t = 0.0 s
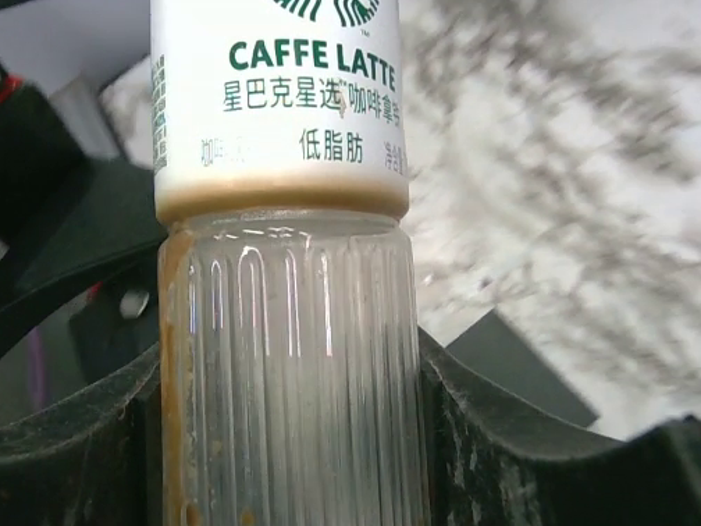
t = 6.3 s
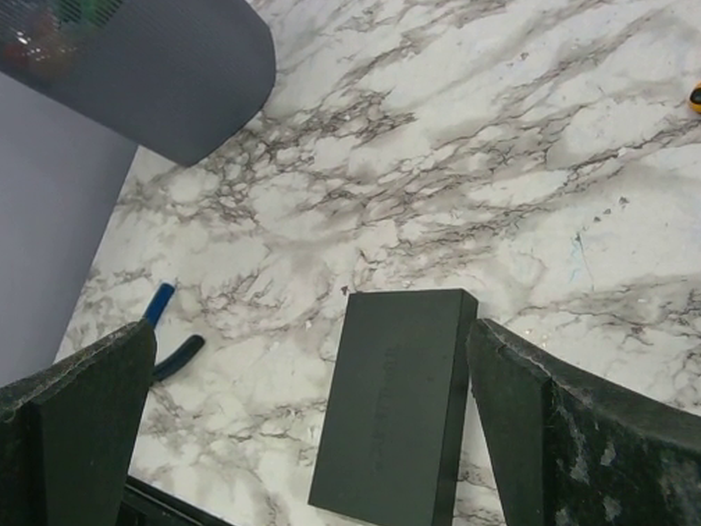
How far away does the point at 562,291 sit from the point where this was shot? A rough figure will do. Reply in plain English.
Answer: Its depth is about 14in.
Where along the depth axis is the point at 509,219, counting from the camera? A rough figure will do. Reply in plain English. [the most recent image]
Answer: Somewhere near 16in.
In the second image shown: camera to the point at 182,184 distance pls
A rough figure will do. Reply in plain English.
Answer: I'd estimate 29in.
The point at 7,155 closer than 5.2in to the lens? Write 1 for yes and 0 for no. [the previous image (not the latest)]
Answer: 0
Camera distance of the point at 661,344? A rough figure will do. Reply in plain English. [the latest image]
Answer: That's 12in.
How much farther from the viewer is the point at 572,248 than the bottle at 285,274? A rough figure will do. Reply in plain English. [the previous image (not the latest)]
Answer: 13in.
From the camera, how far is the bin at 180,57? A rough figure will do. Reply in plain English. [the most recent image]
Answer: The camera is 23in from the bin at 180,57.
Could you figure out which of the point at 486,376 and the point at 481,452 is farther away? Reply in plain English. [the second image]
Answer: I think the point at 481,452.
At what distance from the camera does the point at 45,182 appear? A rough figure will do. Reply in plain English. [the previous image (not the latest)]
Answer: I'd estimate 8in.
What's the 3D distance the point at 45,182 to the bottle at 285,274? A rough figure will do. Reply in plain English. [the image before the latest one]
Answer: Roughly 7in.
